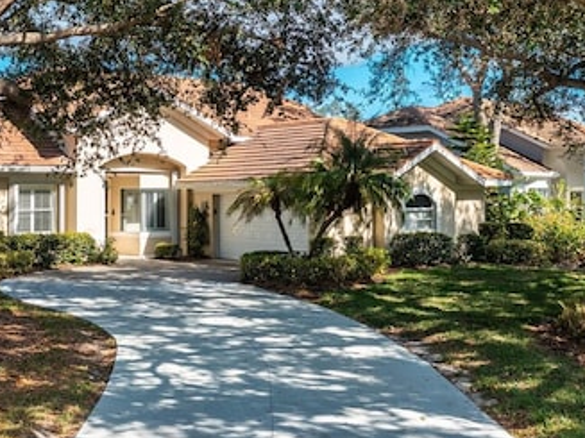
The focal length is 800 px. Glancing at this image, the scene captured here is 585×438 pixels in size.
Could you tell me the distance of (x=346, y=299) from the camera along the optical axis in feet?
55.1

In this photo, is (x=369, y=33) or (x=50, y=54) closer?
(x=369, y=33)

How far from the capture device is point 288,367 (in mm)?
10574

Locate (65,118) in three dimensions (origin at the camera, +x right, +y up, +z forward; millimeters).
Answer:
(-4500, 1990, 15844)

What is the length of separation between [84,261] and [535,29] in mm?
16806

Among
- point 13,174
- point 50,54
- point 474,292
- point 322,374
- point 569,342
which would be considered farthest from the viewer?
point 13,174

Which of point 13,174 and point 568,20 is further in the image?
point 13,174

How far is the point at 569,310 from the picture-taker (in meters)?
12.6

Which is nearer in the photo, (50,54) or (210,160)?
(50,54)

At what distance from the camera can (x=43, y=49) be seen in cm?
1517

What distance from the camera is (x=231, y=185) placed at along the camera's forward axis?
24099 millimetres

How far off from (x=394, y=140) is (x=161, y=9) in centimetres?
1421

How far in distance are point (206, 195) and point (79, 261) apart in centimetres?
465

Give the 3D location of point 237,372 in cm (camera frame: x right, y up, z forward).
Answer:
(-70, -193, 1023)

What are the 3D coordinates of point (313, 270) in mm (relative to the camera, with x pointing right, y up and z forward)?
(492, -1174, 18374)

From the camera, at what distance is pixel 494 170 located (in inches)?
1115

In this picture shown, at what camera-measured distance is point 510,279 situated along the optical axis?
20210 millimetres

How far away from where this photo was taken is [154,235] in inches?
1041

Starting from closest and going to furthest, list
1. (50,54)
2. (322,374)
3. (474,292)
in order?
(322,374)
(50,54)
(474,292)

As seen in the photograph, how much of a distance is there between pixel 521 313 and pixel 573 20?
5.97 m

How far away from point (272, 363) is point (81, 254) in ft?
47.9

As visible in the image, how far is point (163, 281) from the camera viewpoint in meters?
19.8

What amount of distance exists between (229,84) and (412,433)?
8814 mm
